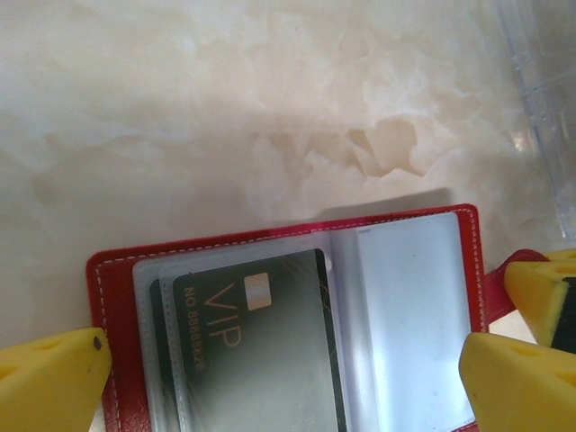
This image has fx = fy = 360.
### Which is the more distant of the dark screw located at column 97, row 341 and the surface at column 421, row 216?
surface at column 421, row 216

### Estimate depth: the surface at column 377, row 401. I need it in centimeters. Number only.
13.4

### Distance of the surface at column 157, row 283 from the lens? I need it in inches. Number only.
4.0

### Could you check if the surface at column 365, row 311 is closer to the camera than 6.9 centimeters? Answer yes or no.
No.

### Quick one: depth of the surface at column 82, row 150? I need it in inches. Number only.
4.0

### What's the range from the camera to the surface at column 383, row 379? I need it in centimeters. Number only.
13.5

